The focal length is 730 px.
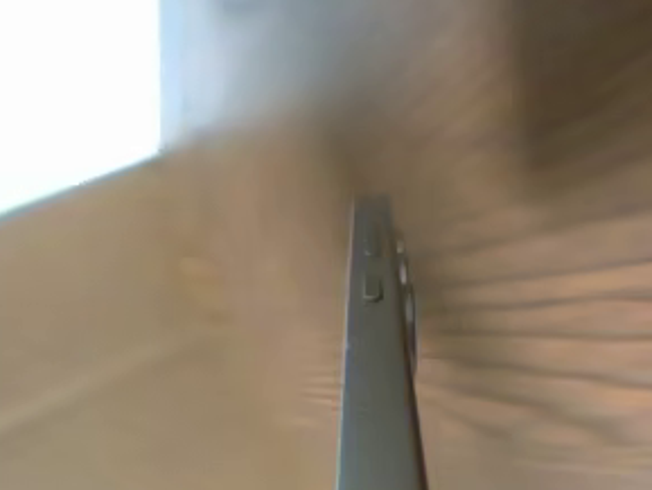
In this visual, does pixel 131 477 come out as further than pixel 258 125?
Yes

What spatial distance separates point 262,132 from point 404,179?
191 millimetres

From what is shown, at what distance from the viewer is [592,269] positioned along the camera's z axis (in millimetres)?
203

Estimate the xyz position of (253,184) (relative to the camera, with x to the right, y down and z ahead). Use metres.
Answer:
(-0.052, -0.044, 0.549)

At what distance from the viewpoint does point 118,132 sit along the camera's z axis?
0.79 meters

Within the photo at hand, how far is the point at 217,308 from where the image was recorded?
0.87 m

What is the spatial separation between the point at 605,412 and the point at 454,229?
0.284 feet

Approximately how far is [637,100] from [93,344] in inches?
29.61

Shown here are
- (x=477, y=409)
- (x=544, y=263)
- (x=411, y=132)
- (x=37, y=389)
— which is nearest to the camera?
(x=544, y=263)

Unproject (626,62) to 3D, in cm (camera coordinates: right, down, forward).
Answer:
(6.7, -4.1, 16.3)

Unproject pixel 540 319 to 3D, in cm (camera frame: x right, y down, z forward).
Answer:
(7.2, 2.5, 24.0)

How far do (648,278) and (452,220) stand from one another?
3.90 inches

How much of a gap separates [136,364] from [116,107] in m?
0.29

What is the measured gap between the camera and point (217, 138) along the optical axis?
0.60 meters

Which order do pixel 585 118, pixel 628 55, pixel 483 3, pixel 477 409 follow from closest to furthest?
pixel 628 55 < pixel 585 118 < pixel 483 3 < pixel 477 409

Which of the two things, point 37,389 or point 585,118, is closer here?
point 585,118

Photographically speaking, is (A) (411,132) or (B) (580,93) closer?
(B) (580,93)

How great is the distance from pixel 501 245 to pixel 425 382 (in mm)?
145

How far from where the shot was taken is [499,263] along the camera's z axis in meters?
0.25

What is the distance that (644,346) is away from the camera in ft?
0.64

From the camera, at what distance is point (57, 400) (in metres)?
0.80

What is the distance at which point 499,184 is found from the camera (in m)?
0.23

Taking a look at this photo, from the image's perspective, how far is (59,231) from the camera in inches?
33.01
